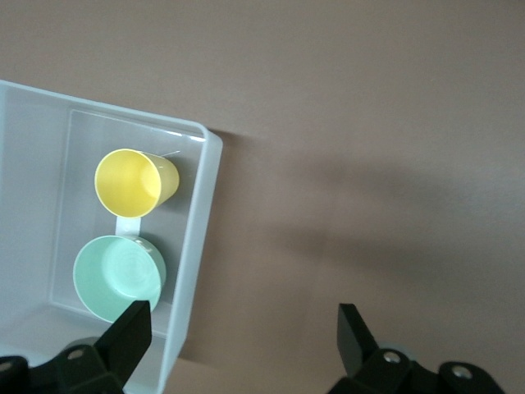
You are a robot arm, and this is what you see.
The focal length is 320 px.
Where does the pale mint-green bowl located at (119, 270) sit laterally compared with the fingertips in inches? Reply in plain English.
The off-center distance of the pale mint-green bowl from the gripper centerline is 7.8 in left.

What left-right and up-down translation of the end effector aligns it with the yellow cup, leaving depth alone in inches? Reply in plain English.
Pointing the fingers straight at the yellow cup calls for a shift of 6.2 in left and 2.6 in up.

depth of the yellow cup
Give it in inches. Reply in plain English.
Measured from the camera, the yellow cup is 16.1 in away.

From where this photo was taken, how far away is the pale mint-green bowl in inches? Reply in plain English.
The picture puts the pale mint-green bowl at a depth of 17.7 in.

